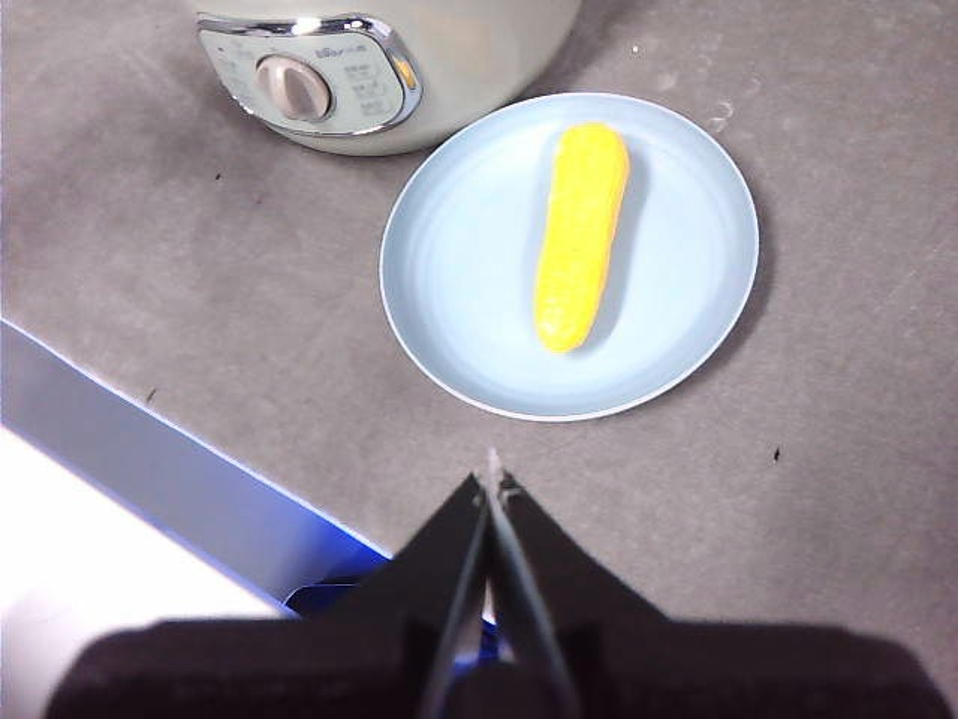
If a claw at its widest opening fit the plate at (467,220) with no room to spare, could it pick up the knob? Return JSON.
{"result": "yes"}
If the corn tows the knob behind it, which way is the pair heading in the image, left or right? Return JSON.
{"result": "right"}
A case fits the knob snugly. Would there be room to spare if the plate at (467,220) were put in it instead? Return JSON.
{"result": "no"}
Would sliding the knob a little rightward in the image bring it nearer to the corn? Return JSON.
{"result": "yes"}
